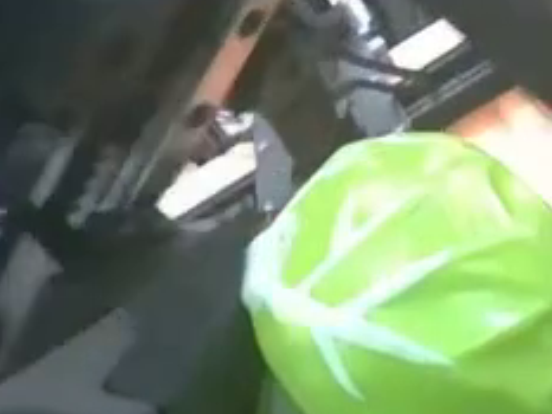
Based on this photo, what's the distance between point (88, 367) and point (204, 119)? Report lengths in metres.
0.088 metres

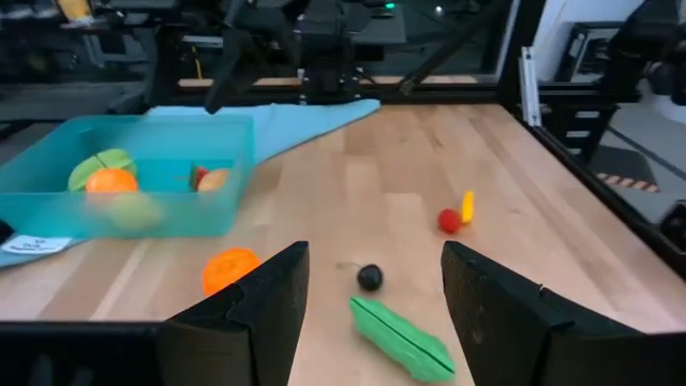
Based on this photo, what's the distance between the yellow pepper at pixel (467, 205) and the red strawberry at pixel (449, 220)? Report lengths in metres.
0.044 metres

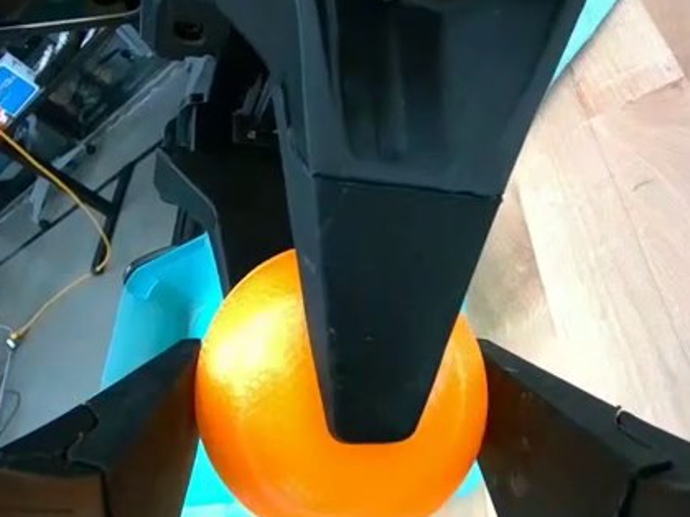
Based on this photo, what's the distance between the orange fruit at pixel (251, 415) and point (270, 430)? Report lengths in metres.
0.004 metres

